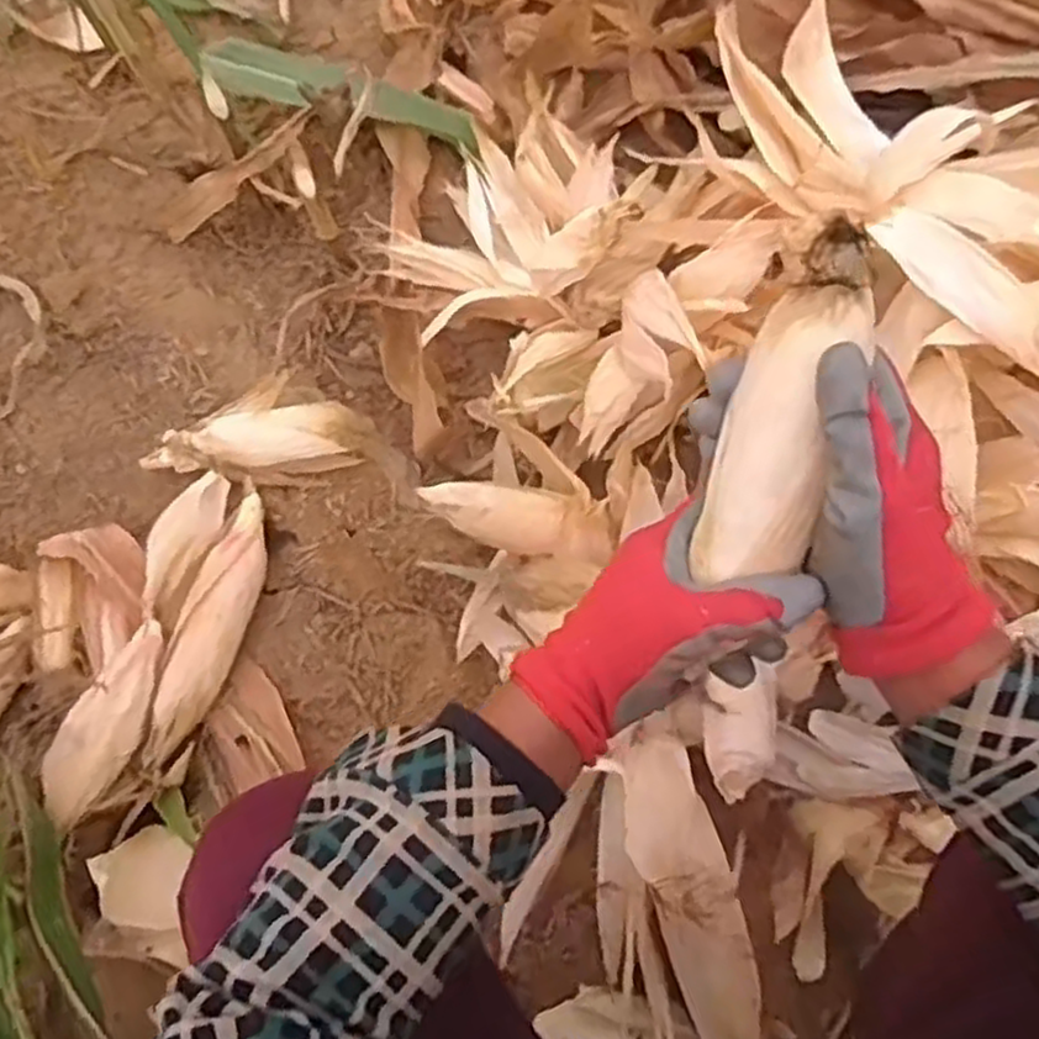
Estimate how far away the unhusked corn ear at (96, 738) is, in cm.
82.5
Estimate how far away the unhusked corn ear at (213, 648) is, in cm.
86.1
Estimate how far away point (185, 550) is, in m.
0.857
